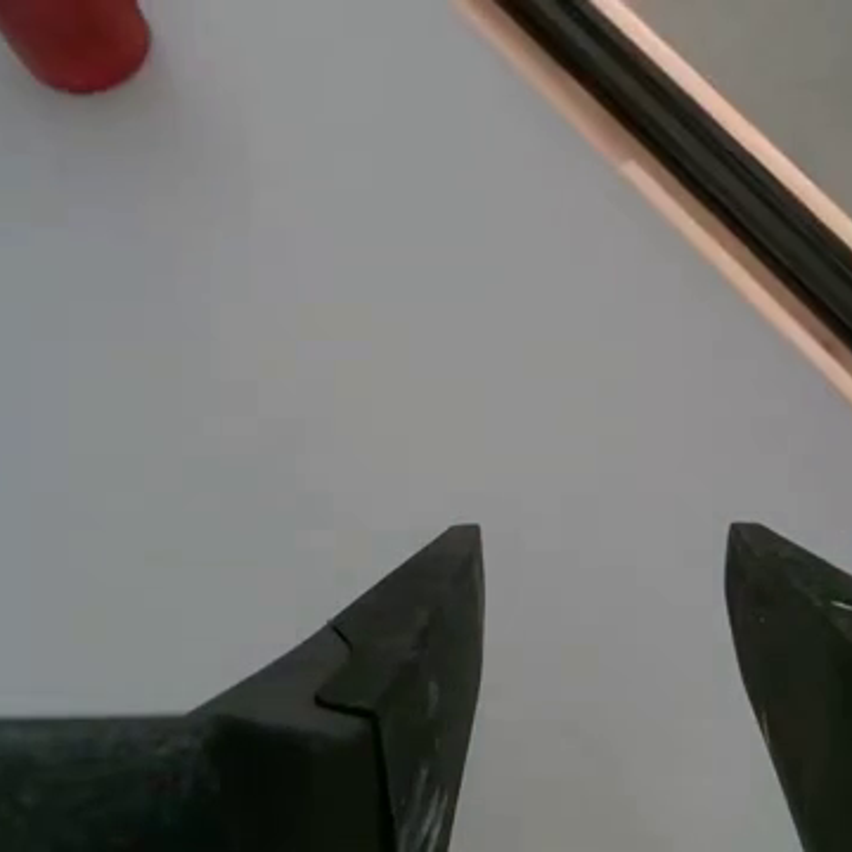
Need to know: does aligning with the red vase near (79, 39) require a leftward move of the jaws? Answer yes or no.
yes

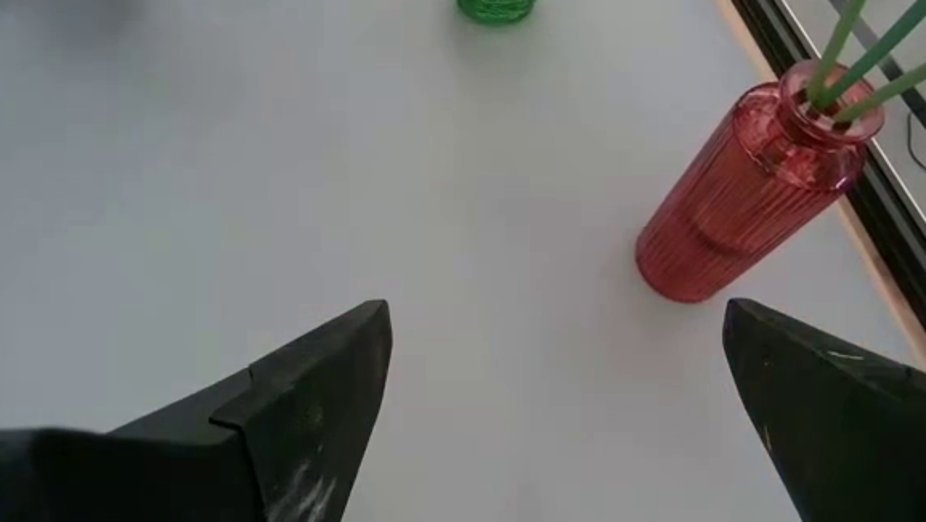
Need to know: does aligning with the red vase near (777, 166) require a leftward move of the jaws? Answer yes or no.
no

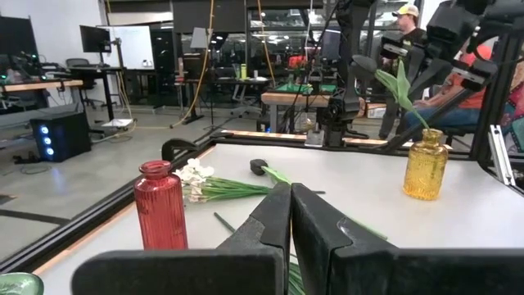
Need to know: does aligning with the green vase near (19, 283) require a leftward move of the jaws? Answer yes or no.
yes

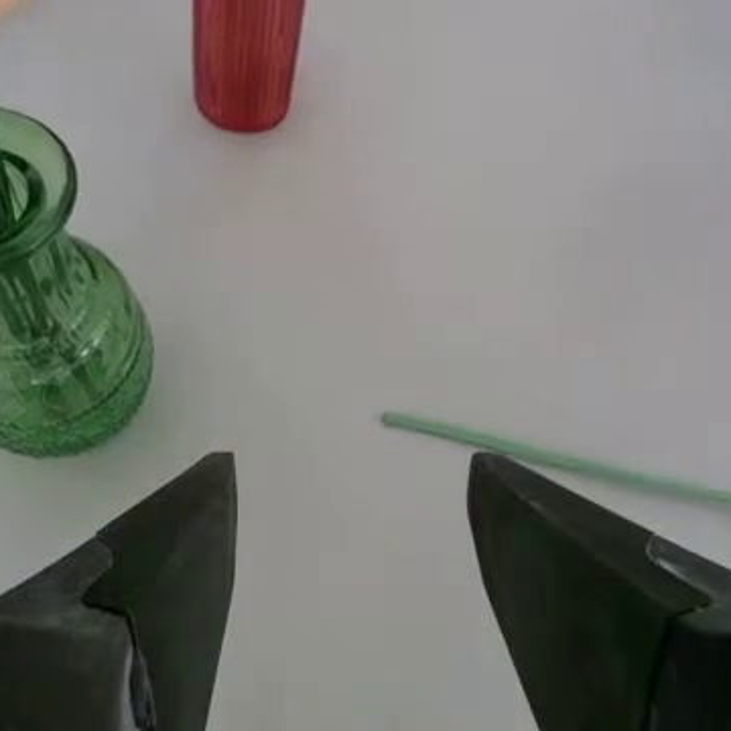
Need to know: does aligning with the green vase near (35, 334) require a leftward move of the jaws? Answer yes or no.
yes

